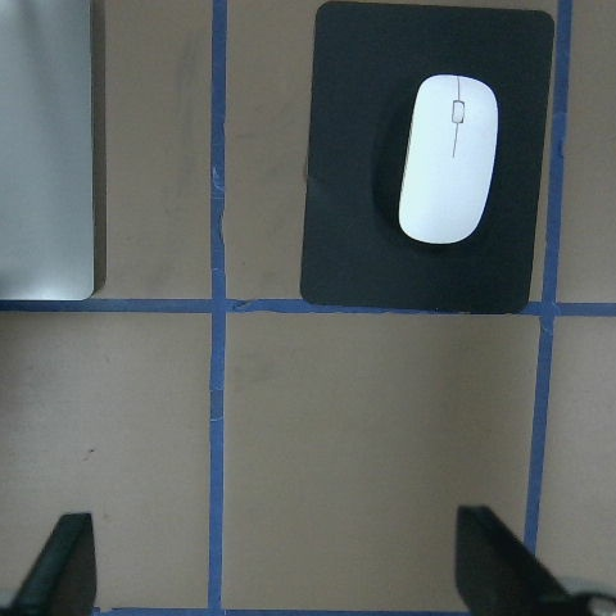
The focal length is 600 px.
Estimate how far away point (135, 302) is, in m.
0.433
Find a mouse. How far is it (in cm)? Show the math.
Pixel: (453, 127)
Edges: (436, 244), (463, 76)
Apparent size = sqrt((463 - 436)^2 + (244 - 76)^2) = 170 px
Actual size ≈ 11.3 cm
Distance from the camera = focal length * actual size / apparent size = 600 * 11.3 / 170 = 39.9 cm
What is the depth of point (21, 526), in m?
0.455
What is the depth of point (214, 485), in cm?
44.9
